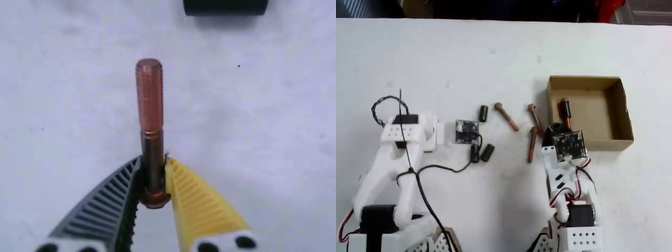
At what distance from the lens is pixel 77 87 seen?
16.3 cm

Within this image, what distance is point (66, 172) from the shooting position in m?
0.203

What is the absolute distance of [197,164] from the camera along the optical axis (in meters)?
0.160

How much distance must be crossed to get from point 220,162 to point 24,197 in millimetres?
206

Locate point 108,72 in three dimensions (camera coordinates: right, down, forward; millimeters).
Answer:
(-38, -35, 151)

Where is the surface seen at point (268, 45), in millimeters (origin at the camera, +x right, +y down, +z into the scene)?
(50, -41, 119)

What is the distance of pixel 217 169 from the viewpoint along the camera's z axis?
0.516 feet

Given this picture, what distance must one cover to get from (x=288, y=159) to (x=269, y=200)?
0.110 ft

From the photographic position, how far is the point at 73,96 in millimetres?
167

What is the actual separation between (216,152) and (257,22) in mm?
77

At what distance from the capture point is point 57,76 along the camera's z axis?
164mm

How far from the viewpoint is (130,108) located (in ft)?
0.517

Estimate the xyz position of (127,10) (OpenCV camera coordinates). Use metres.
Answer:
(-0.023, -0.065, 0.132)

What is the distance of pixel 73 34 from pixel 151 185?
104 mm

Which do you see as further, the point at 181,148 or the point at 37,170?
the point at 37,170

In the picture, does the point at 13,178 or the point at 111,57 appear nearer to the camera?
the point at 111,57

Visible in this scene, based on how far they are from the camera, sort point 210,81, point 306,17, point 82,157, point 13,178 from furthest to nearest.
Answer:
point 13,178 → point 82,157 → point 210,81 → point 306,17

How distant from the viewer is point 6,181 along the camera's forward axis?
237mm

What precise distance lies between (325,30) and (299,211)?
10.8 cm

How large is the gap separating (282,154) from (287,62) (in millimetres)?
53

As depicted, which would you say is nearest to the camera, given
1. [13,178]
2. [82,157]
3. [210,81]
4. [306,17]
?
[306,17]

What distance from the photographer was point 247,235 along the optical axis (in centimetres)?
7.9

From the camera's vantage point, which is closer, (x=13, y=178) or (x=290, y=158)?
(x=290, y=158)
